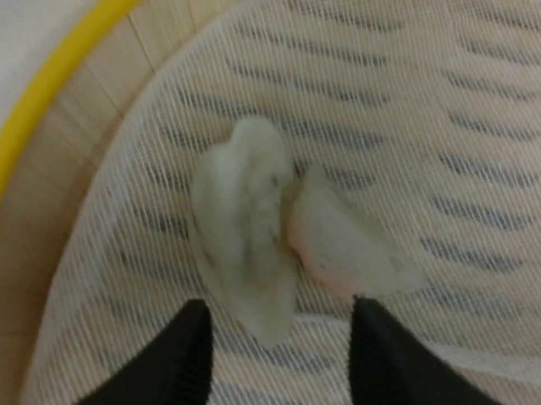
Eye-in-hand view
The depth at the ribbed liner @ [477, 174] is 15 cm.
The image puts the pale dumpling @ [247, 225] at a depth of 14 cm.
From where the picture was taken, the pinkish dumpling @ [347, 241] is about 14 cm away.
